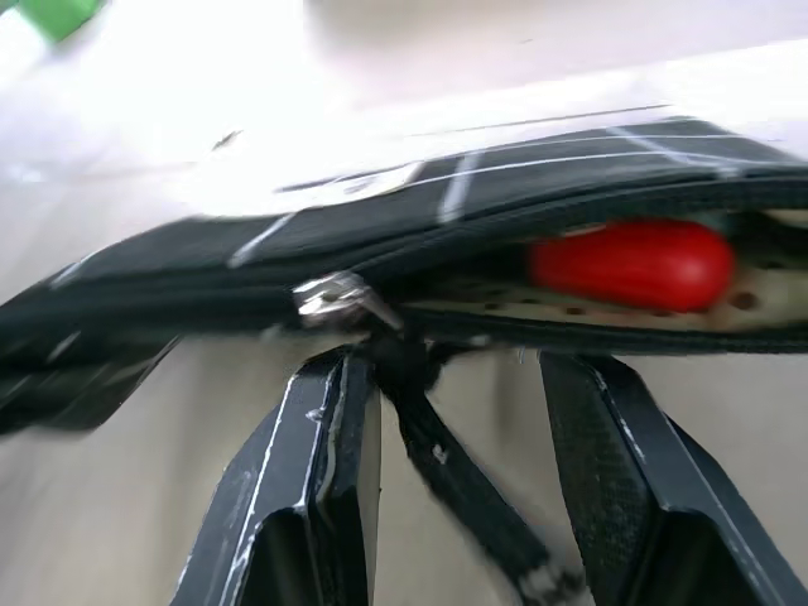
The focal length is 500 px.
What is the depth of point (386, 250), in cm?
7.6
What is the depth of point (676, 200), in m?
0.064
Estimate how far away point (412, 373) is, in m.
0.086
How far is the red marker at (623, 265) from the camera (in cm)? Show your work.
Physical size ~ 2.8 cm
Edge pixels: (529, 265), (732, 265)
Size in the image = 732 - 529 = 203 px
Depth = focal length * physical size / size in the image = 500 * 2.8 / 203 = 6.9 cm
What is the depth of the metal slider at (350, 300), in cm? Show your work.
Physical size ~ 1.5 cm
Edge pixels: (294, 297), (383, 302)
Size in the image = sqrt((383 - 294)**2 + (302 - 297)**2) = 89 px
Depth = focal length * physical size / size in the image = 500 * 1.5 / 89 = 8.4 cm
